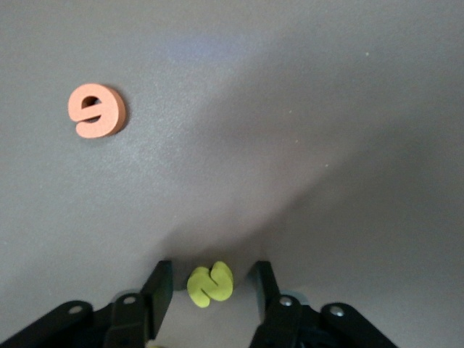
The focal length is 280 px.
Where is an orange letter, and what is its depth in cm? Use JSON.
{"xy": [97, 110], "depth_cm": 13.6}
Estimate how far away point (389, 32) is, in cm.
13.0
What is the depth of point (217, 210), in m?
0.150
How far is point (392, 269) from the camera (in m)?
0.150
